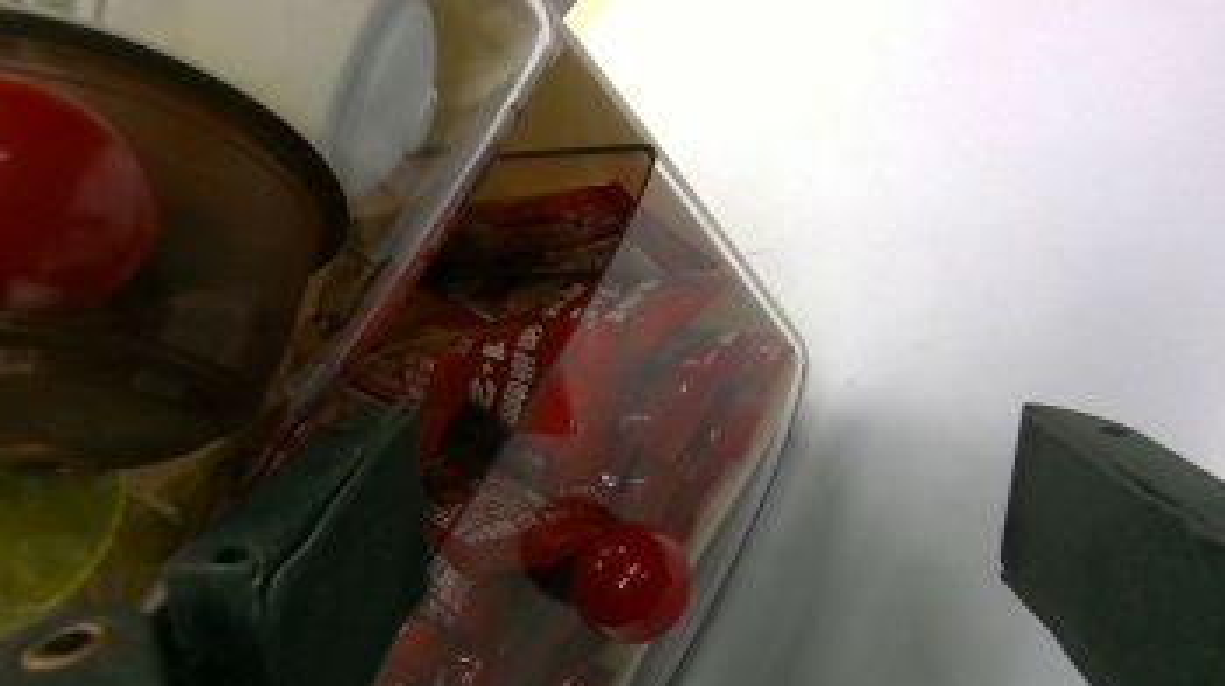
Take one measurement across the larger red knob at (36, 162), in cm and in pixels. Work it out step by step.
Physical size ≈ 1.7 cm
Opposite edges: (36, 82), (36, 309)
Size in pixels = 309 − 82 = 227 px
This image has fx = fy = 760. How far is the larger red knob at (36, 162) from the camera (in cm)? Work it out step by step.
Depth = focal length × physical size / size in pixels = 760 × 1.7 / 227 = 5.7 cm
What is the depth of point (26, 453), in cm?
7.5
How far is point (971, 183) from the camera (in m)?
0.191
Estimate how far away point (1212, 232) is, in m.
0.149
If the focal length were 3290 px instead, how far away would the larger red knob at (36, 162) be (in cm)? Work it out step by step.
Depth = focal length × physical size / size in pixels = 3290 × 1.7 / 227 = 24.6 cm
